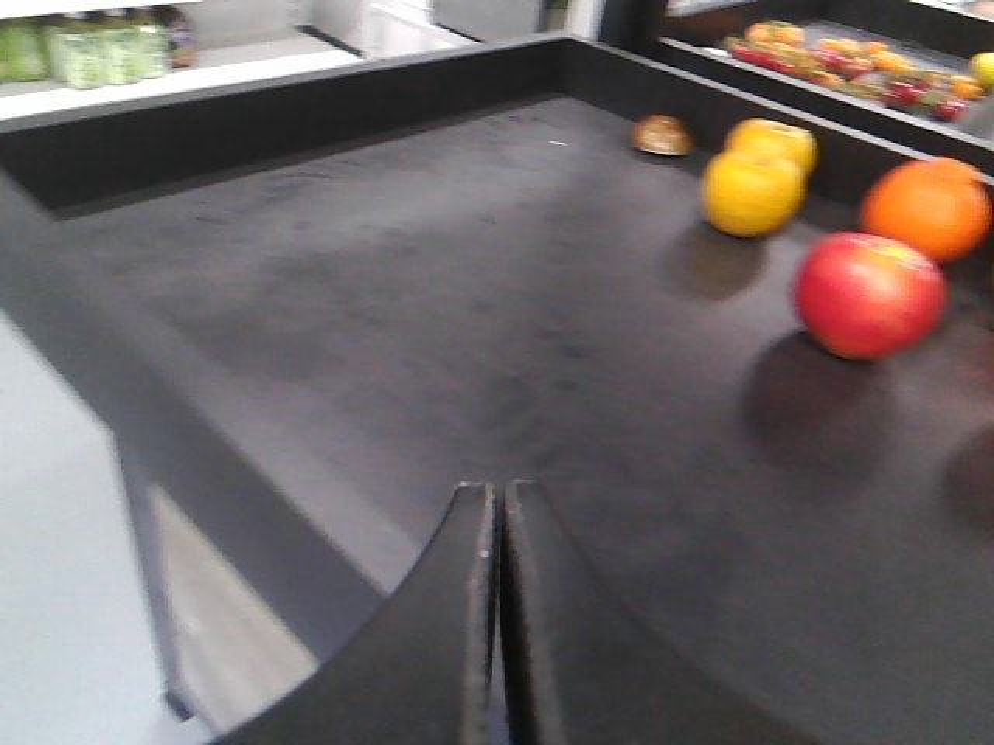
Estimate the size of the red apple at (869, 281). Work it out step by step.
True size ≈ 9.2 cm
Endpoints: (869, 235), (869, 357)
Size in pixels = 357 − 235 = 122 px
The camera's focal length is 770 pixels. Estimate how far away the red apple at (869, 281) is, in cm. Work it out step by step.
Distance = focal length × true size ÷ size in pixels = 770 × 9.2 ÷ 122 = 58.1 cm
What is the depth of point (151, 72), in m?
2.31
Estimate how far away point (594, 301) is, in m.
0.62
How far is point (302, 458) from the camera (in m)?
0.35
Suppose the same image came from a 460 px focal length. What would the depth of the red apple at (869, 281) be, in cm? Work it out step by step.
Distance = focal length × true size ÷ size in pixels = 460 × 9.2 ÷ 122 = 34.7 cm
